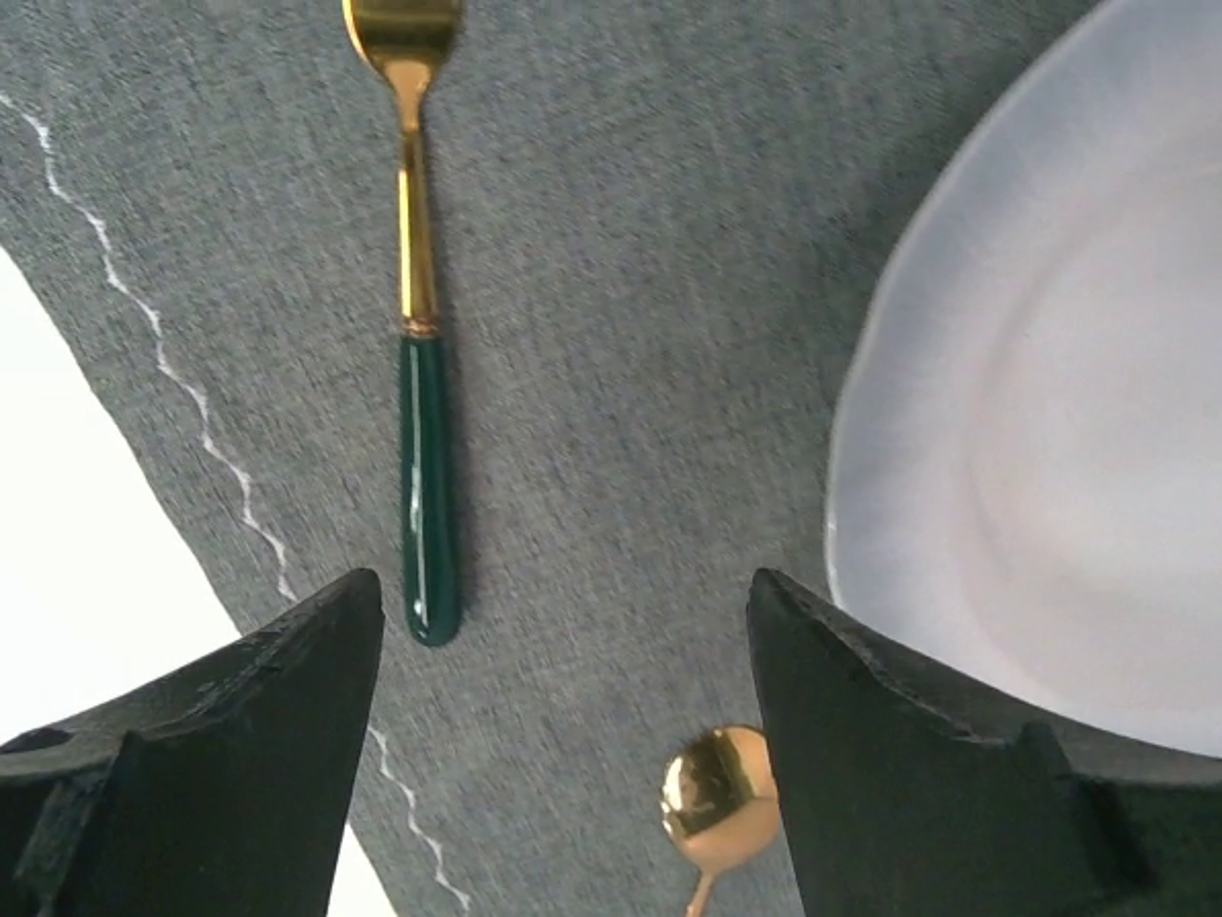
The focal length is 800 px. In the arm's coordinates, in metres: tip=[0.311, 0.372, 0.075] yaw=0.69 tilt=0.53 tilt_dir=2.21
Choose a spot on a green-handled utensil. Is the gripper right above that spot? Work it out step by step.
Green-handled utensil: pixel (404, 40)
Going straight down, the gripper lands at: (555, 469)
Gap right in the image ≈ -0.033 m
Gap up in the image ≈ 0.098 m
Image right, in the arm's axes = (cos(yaw), sin(yaw)) = (cos(0.69), sin(0.69)) = (0.771, 0.637)
Image up, in the arm's axes = (-sin(yaw), cos(yaw)) = (-0.637, 0.771)
Move = gap right × image right + gap up × image up = -0.033 × (0.771, 0.637) + 0.098 × (-0.637, 0.771) = (-0.088, 0.055) m
New position = tip + move = (0.311, 0.372) + (-0.088, 0.055) = (0.223, 0.427) m
Distance to move = √((-0.088)² + 0.055²) = 0.104 m
Lined up (within 0.02 m)? 0.104 ≥ 0.02, so no
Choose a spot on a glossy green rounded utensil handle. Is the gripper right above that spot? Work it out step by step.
Glossy green rounded utensil handle: pixel (431, 579)
Going straight down, the gripper lands at: (555, 469)
Gap right in the image ≈ -0.033 m
Gap up in the image ≈ -0.029 m
Image right, in the arm's axes = (cos(yaw), sin(yaw)) = (cos(0.69), sin(0.69)) = (0.771, 0.637)
Image up, in the arm's axes = (-sin(yaw), cos(yaw)) = (-0.637, 0.771)
Move = gap right × image right + gap up × image up = -0.033 × (0.771, 0.637) + (-0.029) × (-0.637, 0.771) = (-0.007, -0.043) m
New position = tip + move = (0.311, 0.372) + (-0.007, -0.043) = (0.304, 0.329) m
Distance to move = √((-0.007)² + (-0.043)²) = 0.044 m
Lined up (within 0.02 m)? 0.044 ≥ 0.02, so no
